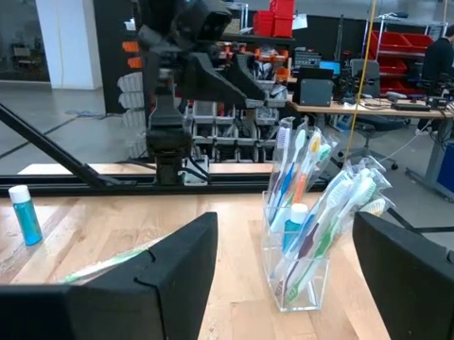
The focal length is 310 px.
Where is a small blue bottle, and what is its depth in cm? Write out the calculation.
Position in the image: (18, 192)
Opposite edges: (17, 186), (35, 243)
Apparent size = sqrt((35 - 17)**2 + (243 - 186)**2) = 60 px
Real size ~ 9.3 cm
Depth = focal length * real size / apparent size = 310 * 9.3 / 60 = 48.0 cm
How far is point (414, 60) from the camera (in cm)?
455.4
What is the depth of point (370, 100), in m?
2.60
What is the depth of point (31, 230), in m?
0.46
